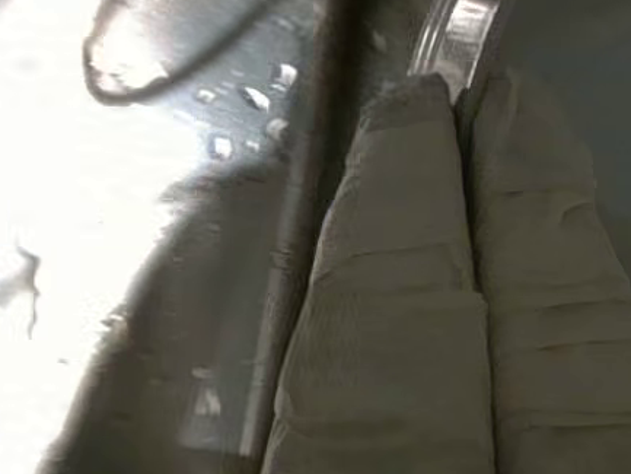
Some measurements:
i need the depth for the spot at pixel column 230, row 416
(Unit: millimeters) The camera is 440mm from the spot at pixel column 230, row 416.
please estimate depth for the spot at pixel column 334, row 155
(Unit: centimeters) The spot at pixel column 334, row 155 sits about 41.4cm away.
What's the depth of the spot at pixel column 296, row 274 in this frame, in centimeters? Roughly 42.6cm from the viewpoint.
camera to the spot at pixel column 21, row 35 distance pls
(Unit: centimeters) Estimated at 39.7cm.
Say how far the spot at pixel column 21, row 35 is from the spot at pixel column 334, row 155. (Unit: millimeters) Approximately 142mm.
